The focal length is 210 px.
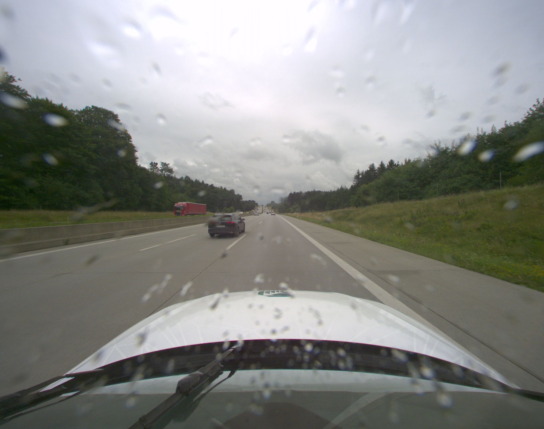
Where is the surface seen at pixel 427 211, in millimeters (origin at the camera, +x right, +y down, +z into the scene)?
(12324, -231, 16875)

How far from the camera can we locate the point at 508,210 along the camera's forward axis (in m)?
11.0

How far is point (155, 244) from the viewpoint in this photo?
10.2 m

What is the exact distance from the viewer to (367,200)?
2039 inches

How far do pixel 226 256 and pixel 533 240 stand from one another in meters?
10.9

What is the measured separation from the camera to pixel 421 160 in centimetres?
3585

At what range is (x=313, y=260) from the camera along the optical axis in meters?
6.56

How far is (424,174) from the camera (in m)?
34.5

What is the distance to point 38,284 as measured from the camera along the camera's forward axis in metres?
4.62

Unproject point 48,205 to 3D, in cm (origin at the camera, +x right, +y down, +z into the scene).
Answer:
(-4309, -165, 4114)

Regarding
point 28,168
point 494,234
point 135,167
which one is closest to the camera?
point 494,234

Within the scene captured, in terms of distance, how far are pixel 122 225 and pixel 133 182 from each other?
58.9 meters

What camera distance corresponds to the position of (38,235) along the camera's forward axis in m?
9.51

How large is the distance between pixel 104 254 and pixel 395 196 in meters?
41.5

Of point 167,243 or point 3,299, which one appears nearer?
point 3,299

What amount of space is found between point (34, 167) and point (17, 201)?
22.6 ft

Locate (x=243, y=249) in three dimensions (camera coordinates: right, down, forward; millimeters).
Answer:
(-1162, 1390, 8701)

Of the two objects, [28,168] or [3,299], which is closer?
[3,299]

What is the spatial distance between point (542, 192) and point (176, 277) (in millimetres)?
18011

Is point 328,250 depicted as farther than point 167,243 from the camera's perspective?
No

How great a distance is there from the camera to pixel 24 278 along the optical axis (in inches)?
203

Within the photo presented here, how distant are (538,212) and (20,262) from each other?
20.4m

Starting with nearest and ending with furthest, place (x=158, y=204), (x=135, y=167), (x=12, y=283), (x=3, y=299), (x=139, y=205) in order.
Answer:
(x=3, y=299) < (x=12, y=283) < (x=135, y=167) < (x=139, y=205) < (x=158, y=204)
